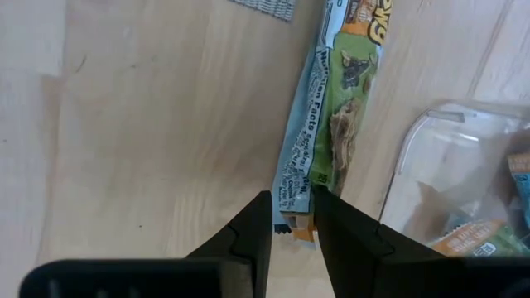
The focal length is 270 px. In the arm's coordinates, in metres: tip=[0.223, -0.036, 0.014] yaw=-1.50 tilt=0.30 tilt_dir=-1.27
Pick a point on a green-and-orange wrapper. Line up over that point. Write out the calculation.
Green-and-orange wrapper: at (339, 116)
Going straight down, the gripper lands at: (291, 198)
Error right in the picture ≈ 0.019 m
Error up in the picture ≈ 0.033 m
Picture right, in the arm's axes = (cos(yaw), sin(yaw)) = (cos(-1.50), sin(-1.50)) = (0.071, -0.997)
Picture up, in the arm's axes = (-sin(yaw), cos(yaw)) = (0.997, 0.071)
Move = error right * picture right + error up * picture up = 0.019 * (0.071, -0.997) + 0.033 * (0.997, 0.071) = (0.034, -0.017) m
Goal = tip + move = (0.223, -0.036) + (0.034, -0.017) = (0.257, -0.053) m
Distance to move = sqrt(0.034^2 + (-0.017)^2) = 0.038 m
Lined up before the move (within 0.02 m)? 0.038 >= 0.02, so no
